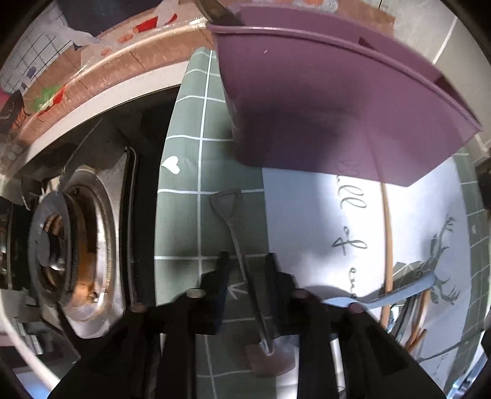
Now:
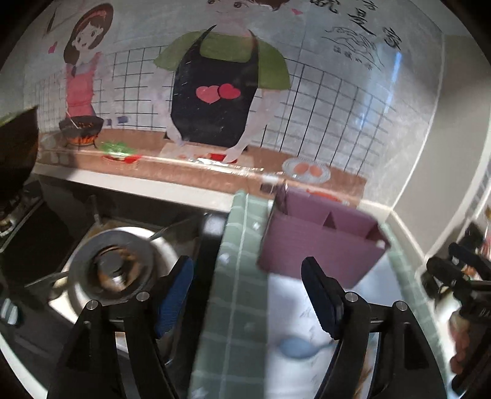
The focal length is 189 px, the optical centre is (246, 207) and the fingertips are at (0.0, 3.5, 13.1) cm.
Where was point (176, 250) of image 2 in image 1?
[107, 182]
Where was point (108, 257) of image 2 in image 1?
[40, 242]
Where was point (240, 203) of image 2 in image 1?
[198, 65]
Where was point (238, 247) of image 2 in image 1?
[198, 136]
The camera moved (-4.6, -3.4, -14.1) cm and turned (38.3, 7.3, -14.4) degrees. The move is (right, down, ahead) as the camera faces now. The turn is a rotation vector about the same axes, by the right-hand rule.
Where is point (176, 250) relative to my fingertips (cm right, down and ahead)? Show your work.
Match in image 1: (107, 182)
Lens distortion: too large to triangulate
Depth: about 26.1 cm
Right of the camera: about -10.3 cm
Down from the camera: about 6.4 cm
Offset = (right, down, depth) - fingertips = (-10.3, 6.4, 26.1) - (0.0, 3.5, 13.1) = (-10.3, 2.9, 13.0) cm
Between the fingers? no
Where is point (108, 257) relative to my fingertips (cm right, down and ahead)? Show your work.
Match in image 1: (40, 242)
Lens distortion: too large to triangulate
Depth: about 18.7 cm
Right of the camera: about -17.6 cm
Down from the camera: about 6.4 cm
Offset = (right, down, depth) - fingertips = (-17.6, 6.4, 18.7) - (0.0, 3.5, 13.1) = (-17.6, 2.9, 5.6) cm
Between the fingers? no
